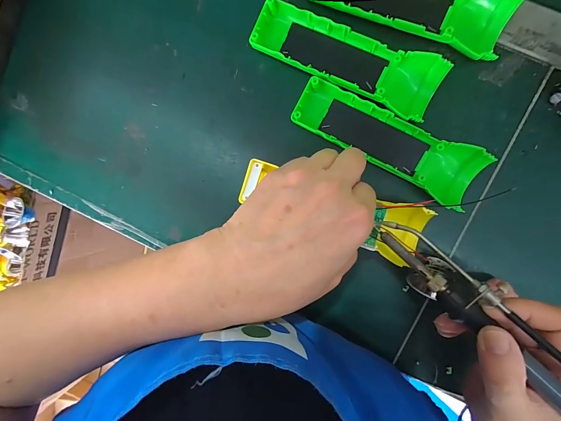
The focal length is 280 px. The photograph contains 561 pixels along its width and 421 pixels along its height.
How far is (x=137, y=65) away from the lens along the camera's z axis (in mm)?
272

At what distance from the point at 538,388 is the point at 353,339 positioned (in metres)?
0.130

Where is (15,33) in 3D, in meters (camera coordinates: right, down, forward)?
(-0.264, -0.177, 0.279)

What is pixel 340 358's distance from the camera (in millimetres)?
190

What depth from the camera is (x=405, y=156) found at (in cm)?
27.1

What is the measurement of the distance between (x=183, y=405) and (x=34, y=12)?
0.383 m

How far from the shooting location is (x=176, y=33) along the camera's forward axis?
0.265 metres

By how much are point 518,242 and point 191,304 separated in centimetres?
28.4

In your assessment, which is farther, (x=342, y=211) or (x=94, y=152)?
(x=94, y=152)

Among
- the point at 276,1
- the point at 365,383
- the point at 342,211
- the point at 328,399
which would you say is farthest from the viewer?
the point at 276,1

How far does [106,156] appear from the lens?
0.929 ft

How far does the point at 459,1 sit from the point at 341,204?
0.683ft

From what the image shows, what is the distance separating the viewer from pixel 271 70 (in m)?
0.255

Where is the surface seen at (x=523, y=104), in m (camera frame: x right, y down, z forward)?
(0.208, -0.090, 0.230)

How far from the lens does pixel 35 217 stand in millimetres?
436

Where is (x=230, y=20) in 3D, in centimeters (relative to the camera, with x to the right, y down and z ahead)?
(-4.6, -17.5, 25.3)

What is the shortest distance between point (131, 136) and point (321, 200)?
218mm

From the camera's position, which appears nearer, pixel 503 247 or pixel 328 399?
pixel 328 399

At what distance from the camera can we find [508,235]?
0.249 metres

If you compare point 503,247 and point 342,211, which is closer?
point 342,211

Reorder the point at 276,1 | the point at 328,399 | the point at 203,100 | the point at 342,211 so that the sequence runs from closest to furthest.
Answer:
the point at 328,399 → the point at 342,211 → the point at 276,1 → the point at 203,100

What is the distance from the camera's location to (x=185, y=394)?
0.135 metres

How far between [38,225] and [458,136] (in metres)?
0.592
